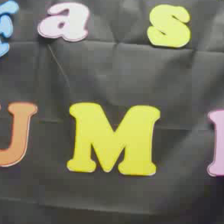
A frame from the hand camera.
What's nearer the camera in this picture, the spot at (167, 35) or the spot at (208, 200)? The spot at (208, 200).
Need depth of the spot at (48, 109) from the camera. 38.8 in.
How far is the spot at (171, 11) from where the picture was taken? 41.6 in.
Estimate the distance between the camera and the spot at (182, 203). 35.1 in.
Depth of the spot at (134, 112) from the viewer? 38.4 in.
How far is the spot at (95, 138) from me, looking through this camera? 37.7 in.
